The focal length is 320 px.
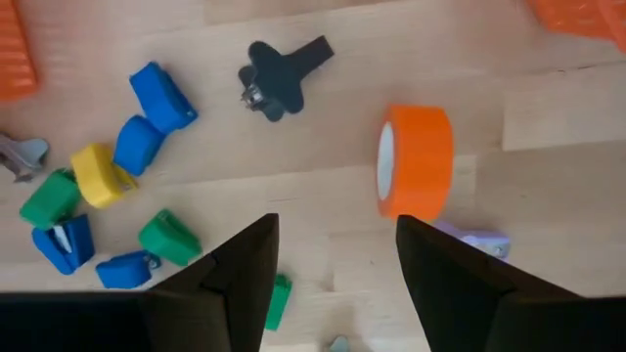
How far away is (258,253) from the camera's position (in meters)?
0.077

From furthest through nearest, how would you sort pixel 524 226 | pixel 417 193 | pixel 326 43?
pixel 524 226 → pixel 326 43 → pixel 417 193

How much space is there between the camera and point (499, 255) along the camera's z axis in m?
0.207

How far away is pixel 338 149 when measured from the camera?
0.655ft

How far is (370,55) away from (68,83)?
7.20 inches

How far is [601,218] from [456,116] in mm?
123

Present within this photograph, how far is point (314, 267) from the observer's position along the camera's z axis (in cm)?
22.6

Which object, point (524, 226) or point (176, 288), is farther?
point (524, 226)

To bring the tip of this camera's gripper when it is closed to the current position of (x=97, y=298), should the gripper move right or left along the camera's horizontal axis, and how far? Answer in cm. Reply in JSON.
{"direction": "left", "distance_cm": 3.3}

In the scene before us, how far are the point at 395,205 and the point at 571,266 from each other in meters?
0.165

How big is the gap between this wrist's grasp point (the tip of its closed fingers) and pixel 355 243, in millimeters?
115

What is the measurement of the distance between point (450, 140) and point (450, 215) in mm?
87

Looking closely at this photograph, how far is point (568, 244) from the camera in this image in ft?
0.705

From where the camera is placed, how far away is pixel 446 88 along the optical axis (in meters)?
0.187

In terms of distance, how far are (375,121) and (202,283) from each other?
156 mm

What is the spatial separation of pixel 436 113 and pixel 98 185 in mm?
194

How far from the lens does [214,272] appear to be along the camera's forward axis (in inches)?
2.54

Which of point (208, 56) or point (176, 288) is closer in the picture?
point (176, 288)

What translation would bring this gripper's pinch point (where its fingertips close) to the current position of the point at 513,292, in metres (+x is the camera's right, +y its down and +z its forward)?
(0.027, 0.003, -0.051)

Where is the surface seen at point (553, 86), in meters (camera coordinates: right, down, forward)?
(0.142, -0.052, 0.185)

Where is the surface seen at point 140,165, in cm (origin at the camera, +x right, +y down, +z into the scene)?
(-10.4, -0.6, 19.1)

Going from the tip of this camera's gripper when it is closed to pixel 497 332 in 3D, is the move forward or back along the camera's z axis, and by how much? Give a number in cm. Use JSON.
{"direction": "back", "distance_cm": 5.1}

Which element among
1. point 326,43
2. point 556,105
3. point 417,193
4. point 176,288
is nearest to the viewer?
point 176,288

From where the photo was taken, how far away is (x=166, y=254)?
0.206 metres

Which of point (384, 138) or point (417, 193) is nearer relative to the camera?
point (417, 193)

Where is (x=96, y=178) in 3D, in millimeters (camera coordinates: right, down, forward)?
(-129, 2, 188)

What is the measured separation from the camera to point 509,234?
21.4 cm
